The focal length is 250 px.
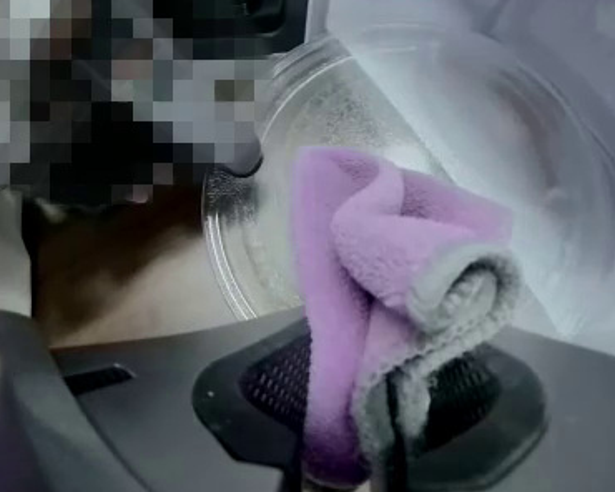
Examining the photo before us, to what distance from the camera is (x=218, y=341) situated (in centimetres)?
8.3

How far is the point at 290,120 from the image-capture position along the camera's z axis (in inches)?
6.16

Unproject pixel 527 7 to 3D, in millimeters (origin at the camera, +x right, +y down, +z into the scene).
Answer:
(256, -286, 138)

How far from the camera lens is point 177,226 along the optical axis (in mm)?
167

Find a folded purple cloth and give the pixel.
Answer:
(369, 276)

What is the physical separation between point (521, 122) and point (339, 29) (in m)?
0.18

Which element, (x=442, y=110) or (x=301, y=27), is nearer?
(x=442, y=110)

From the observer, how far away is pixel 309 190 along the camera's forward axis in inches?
4.10

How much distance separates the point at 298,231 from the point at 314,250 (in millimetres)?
12

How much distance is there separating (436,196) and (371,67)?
0.12 meters

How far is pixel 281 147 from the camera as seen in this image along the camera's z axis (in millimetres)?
157

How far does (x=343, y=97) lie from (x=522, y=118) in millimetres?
161

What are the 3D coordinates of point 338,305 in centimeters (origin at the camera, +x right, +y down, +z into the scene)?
(0.9, 1.9, 8.4)

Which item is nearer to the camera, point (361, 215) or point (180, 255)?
point (361, 215)

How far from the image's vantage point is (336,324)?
3.21 inches

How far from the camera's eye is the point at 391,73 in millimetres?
150

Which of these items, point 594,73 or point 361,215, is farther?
point 594,73

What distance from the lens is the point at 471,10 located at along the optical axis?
174mm
